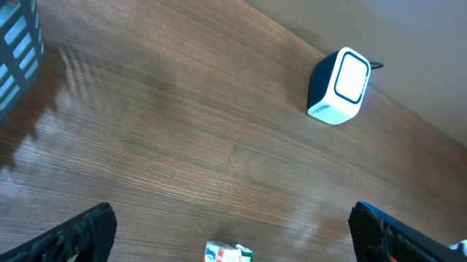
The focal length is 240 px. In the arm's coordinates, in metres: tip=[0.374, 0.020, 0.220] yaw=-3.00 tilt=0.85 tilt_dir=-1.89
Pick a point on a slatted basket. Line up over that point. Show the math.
Slatted basket: at (22, 43)
Spot straight below the gripper: (148, 203)
Offset right in the picture ≈ -0.125 m
Offset up in the picture ≈ 0.126 m
Picture right, in the arm's axes = (cos(yaw), sin(yaw)) = (cos(-3.00), sin(-3.00)) = (-0.990, -0.141)
Picture up, in the arm's axes = (-sin(yaw), cos(yaw)) = (0.141, -0.990)
Move = offset right × picture right + offset up × picture up = -0.125 × (-0.990, -0.141) + 0.126 × (0.141, -0.990) = (0.142, -0.107) m
Goal = tip + move = (0.374, 0.020) + (0.142, -0.107) = (0.516, -0.087) m
Length of the move = √(0.142² + (-0.107)²) = 0.178 m
Already lined up (within 0.02 m)? 0.178 ≥ 0.02, so no
